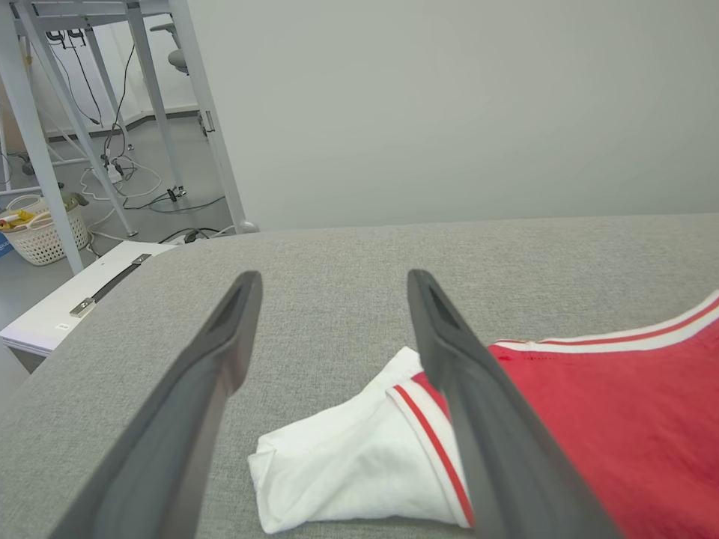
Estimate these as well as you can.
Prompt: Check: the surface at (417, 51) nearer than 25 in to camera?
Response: Yes

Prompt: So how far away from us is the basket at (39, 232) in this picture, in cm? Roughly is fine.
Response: About 104 cm from the camera.

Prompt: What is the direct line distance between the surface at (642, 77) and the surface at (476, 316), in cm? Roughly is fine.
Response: Straight line: 48 cm.

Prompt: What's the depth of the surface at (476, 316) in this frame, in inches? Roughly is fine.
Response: Depth: 11 in.

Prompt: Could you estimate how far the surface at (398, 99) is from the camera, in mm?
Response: Looks like 547 mm.

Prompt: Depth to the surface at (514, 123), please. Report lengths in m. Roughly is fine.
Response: Close to 0.56 m.

